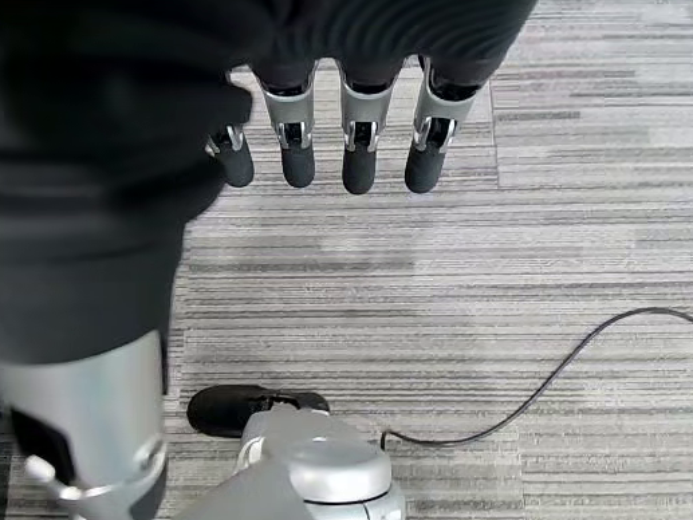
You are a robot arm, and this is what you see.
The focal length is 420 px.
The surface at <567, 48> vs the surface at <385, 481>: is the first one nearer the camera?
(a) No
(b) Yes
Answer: a
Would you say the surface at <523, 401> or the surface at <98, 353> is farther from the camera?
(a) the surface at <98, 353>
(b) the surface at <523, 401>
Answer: b
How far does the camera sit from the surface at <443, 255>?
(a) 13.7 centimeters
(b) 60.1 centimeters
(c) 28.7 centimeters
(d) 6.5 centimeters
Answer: b
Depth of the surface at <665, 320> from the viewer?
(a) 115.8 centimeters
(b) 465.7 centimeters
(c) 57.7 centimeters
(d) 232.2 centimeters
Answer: c
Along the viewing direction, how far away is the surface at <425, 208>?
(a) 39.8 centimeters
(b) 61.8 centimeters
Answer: b
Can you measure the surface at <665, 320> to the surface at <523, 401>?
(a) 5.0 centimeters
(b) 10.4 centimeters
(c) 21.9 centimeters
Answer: c
